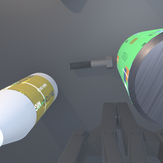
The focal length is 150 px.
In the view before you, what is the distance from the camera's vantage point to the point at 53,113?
0.242m

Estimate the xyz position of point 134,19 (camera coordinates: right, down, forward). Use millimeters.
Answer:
(67, -79, 187)

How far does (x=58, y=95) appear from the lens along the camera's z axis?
23.2 cm

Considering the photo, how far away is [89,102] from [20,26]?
0.141 m

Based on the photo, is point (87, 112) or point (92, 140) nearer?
point (92, 140)

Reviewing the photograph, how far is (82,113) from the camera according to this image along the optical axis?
0.234m

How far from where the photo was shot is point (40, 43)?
0.213 meters

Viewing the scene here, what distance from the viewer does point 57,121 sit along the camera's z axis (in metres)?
0.245

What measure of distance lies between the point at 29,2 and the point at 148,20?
0.503 feet

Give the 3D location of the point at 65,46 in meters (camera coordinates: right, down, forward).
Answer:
(-0.021, -0.048, 0.209)

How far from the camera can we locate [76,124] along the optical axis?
241 mm

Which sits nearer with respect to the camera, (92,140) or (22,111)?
(92,140)

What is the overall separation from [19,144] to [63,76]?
148mm

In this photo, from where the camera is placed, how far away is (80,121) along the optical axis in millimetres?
239

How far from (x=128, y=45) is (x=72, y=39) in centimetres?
8.5

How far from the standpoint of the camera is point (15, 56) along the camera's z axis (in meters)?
0.224
